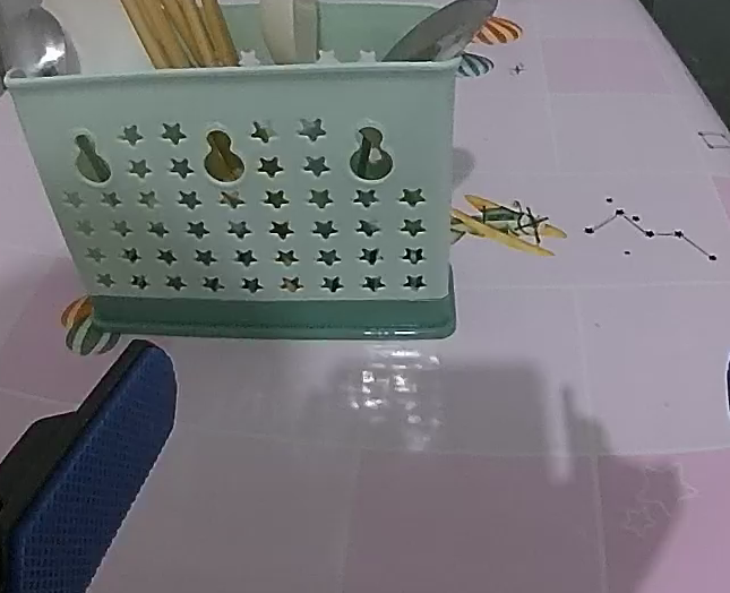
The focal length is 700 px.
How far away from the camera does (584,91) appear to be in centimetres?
47.5

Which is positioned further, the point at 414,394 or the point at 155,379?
the point at 414,394

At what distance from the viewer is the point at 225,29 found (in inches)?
10.93

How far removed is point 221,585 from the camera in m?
0.243

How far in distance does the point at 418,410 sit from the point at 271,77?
0.150 meters

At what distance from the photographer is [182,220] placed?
0.926 ft

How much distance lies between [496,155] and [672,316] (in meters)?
0.162

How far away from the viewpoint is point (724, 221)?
36.0 centimetres

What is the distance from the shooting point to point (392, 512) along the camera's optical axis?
262 mm

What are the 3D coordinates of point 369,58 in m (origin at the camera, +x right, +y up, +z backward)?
(0.001, 0.100, -0.281)

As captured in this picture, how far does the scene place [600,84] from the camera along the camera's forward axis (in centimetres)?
48.0

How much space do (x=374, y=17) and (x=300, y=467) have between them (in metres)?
0.188

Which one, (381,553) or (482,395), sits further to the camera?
(482,395)

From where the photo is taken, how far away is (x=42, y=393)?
0.307 meters

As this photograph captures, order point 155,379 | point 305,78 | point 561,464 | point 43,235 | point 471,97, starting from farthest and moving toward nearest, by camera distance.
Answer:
point 471,97, point 43,235, point 561,464, point 305,78, point 155,379

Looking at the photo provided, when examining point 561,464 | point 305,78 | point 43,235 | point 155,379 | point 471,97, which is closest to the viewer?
point 155,379

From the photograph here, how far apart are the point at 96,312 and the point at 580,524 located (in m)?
0.241

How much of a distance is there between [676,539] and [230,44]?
10.70 inches

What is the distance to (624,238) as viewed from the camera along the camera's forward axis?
0.360m

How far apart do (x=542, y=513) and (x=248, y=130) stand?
182mm

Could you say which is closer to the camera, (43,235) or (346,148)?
(346,148)

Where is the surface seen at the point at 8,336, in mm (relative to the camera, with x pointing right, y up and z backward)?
(-187, -29, -333)

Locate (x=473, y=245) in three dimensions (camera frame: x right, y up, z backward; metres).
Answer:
(0.058, 0.027, -0.366)
